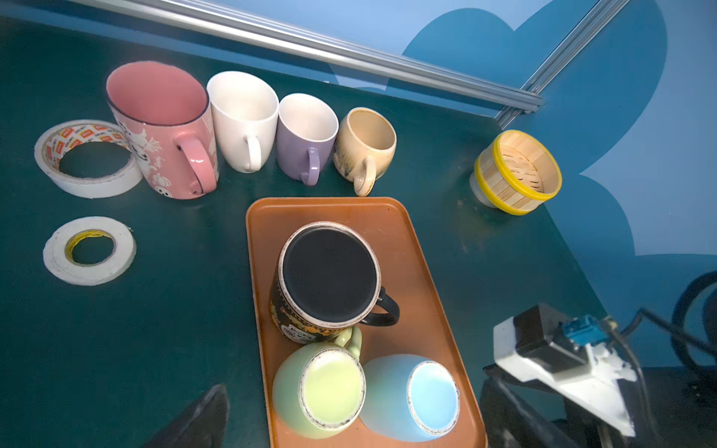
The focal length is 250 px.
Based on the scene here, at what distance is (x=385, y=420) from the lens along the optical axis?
24.4cm

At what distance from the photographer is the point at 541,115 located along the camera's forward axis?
2.172ft

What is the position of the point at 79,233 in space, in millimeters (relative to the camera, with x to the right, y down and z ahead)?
(-290, -10, 265)

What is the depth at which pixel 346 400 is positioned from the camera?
20.3 cm

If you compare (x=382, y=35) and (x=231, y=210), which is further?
(x=382, y=35)

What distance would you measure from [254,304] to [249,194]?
151mm

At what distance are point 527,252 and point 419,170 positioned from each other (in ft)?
0.941

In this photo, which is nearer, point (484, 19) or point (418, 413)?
point (418, 413)

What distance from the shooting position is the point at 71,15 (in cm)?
36.0

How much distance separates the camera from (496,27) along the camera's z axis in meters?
0.530

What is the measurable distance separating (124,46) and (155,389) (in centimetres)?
46.9

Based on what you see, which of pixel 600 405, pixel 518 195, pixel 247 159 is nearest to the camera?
pixel 600 405

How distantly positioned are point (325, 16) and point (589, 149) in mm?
636

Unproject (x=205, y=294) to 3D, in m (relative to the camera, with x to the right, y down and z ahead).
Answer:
(-0.171, 0.056, 0.290)

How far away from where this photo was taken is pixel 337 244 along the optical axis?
0.251 metres

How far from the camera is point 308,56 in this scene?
0.457m

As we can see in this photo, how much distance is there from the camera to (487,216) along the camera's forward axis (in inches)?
21.36

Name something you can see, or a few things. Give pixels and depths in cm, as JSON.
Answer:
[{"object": "green mug", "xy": [322, 392], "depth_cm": 20.0}]
